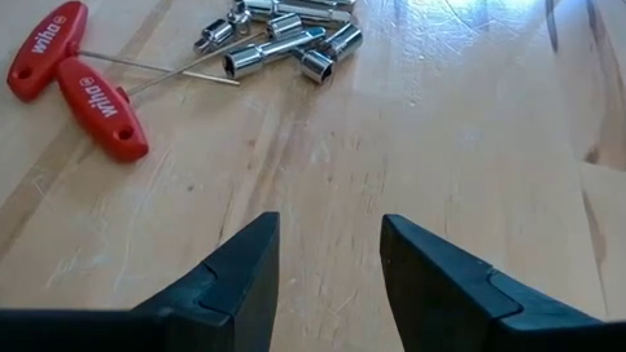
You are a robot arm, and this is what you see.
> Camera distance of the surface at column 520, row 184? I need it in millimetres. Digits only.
232
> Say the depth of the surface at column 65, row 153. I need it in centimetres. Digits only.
20.3
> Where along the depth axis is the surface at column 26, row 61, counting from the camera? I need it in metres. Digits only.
0.215
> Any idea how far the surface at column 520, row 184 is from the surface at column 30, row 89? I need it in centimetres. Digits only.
26.7
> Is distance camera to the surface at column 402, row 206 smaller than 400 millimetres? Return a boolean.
true
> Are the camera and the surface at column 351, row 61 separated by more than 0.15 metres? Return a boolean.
true
